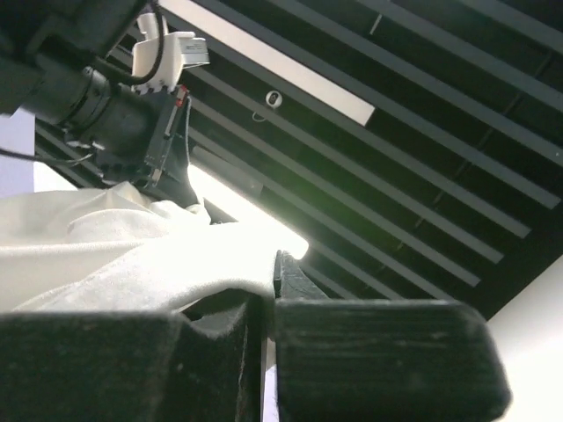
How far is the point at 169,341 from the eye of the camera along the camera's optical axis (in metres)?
0.037

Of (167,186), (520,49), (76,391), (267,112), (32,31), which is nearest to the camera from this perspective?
(76,391)

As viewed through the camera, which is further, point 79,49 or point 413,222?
point 413,222

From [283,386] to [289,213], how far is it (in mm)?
2741

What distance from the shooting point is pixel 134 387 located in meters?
0.034

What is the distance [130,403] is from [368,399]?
2.4 cm

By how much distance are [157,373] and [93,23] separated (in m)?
0.283

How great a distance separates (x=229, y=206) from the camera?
83.09 inches

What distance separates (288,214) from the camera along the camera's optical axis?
278.1 centimetres

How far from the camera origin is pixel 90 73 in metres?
0.264

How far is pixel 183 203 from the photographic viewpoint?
1.125 ft

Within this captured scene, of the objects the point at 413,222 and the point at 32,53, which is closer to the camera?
the point at 32,53

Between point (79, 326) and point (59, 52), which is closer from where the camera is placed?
point (79, 326)

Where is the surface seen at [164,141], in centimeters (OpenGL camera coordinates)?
(-11.2, 6.0, -31.3)

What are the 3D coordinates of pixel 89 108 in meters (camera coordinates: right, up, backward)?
(-0.160, 0.080, -0.275)

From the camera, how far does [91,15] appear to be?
241mm

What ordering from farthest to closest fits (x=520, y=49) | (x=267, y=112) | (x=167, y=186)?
(x=267, y=112) → (x=520, y=49) → (x=167, y=186)

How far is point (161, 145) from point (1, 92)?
4.51 inches

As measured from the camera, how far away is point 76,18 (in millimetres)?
237

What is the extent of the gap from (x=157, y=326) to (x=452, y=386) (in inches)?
1.25

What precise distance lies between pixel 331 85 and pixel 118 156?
2.170 meters

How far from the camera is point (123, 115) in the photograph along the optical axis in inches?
11.52

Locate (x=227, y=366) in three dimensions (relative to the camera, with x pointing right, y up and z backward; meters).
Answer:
(-0.010, -0.027, -0.058)
